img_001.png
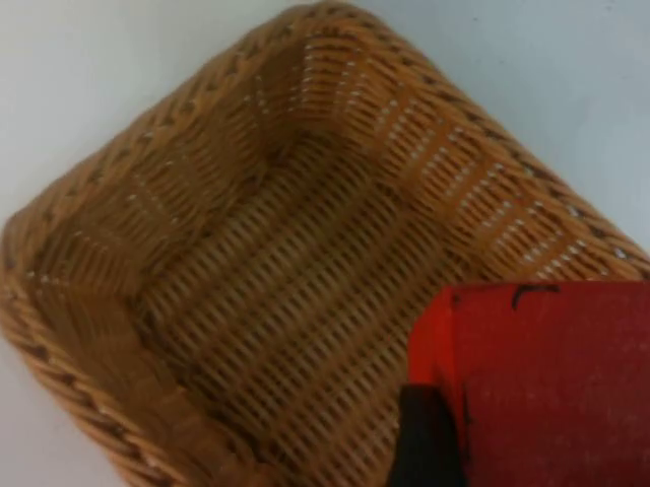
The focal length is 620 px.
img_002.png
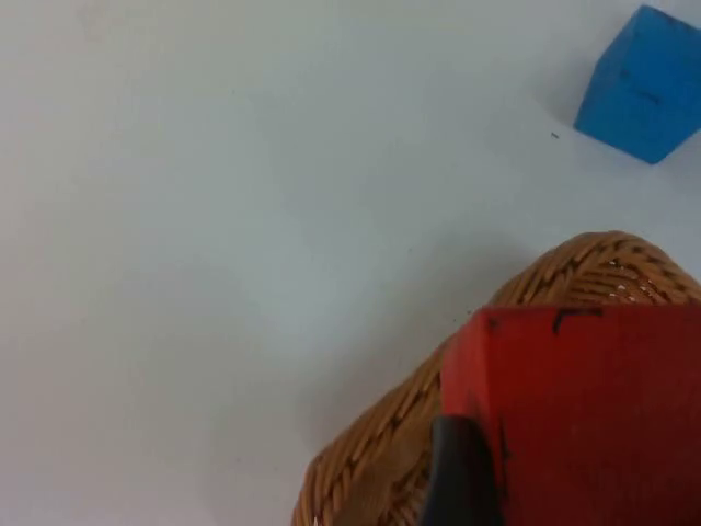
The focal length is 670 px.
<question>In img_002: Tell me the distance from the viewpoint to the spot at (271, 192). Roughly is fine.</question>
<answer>34 centimeters</answer>
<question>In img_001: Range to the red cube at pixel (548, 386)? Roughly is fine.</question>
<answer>10 centimeters</answer>
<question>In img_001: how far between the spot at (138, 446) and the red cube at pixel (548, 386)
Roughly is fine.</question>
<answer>16 centimeters</answer>
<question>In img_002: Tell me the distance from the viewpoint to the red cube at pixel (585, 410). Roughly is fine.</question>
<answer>10 centimeters</answer>
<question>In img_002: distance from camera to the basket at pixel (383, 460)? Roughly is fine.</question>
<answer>25 centimeters</answer>
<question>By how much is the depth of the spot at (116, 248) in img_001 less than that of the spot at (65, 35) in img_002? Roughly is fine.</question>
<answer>9 centimeters</answer>
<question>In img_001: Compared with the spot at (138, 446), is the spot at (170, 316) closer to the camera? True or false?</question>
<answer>false</answer>
